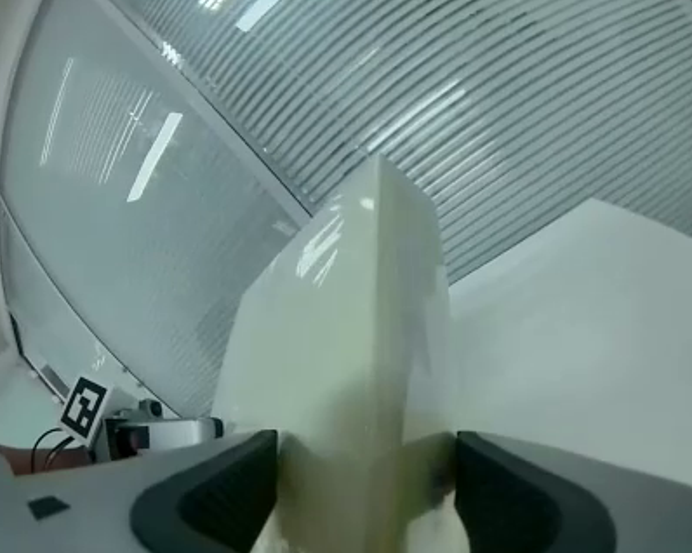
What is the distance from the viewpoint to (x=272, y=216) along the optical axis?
0.531 m

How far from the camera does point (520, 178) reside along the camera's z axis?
0.409 meters

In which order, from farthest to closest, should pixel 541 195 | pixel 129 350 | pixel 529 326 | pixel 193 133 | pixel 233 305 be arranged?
pixel 129 350, pixel 233 305, pixel 193 133, pixel 541 195, pixel 529 326

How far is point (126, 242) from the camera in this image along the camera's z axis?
625mm

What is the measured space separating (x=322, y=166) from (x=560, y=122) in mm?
447

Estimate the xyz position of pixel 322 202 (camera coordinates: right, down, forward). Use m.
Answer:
(-0.046, -0.144, 0.506)

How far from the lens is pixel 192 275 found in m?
0.627

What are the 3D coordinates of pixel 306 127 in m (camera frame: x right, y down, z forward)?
(-0.074, -0.272, 0.452)

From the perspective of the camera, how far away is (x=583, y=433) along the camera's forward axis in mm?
135

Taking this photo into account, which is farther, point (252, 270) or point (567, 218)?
point (252, 270)

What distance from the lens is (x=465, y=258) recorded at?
0.488m

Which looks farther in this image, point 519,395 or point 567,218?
point 567,218

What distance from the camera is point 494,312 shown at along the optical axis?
0.334 m

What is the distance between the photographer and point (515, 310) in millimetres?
304

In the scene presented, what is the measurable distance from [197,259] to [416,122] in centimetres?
56.2

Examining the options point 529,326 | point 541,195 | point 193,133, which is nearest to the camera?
point 529,326

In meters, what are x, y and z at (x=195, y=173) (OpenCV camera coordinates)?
(-0.323, -0.224, 0.516)

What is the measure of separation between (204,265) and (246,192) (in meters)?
0.219

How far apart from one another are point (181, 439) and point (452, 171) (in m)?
0.517

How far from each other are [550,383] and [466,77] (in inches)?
18.76

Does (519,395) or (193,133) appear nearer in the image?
(519,395)

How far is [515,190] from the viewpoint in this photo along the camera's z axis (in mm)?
419

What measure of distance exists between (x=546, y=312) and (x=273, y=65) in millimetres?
589
